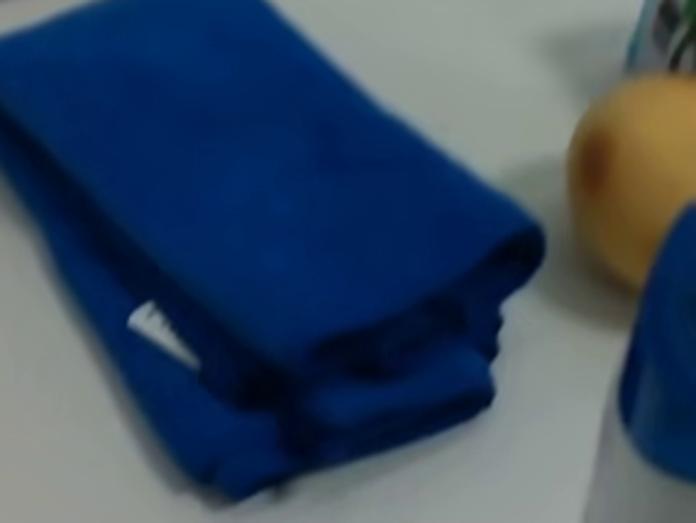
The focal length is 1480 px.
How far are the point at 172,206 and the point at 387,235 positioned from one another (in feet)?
0.20

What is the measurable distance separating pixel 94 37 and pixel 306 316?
12.8 cm

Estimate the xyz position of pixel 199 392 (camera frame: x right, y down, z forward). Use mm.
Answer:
(-38, 34, 385)

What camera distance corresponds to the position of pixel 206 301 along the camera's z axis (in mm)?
389

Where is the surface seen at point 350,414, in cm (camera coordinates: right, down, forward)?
(0.1, 3.8, 37.4)

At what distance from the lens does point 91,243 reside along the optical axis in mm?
419

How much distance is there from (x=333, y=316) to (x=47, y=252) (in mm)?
89

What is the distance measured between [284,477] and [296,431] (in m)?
0.01

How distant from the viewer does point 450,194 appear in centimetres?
41.6

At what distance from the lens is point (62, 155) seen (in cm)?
42.3

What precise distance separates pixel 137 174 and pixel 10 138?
0.05 meters

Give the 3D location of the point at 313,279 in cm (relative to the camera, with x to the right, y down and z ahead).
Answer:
(-0.9, 0.5, 39.4)

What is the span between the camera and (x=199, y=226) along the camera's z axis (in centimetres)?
40.6

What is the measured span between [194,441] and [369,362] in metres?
0.05

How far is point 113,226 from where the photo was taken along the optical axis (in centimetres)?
41.1

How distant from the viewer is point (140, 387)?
38.8 cm

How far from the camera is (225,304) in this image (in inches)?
15.21

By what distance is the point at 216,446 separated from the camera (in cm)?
37.4
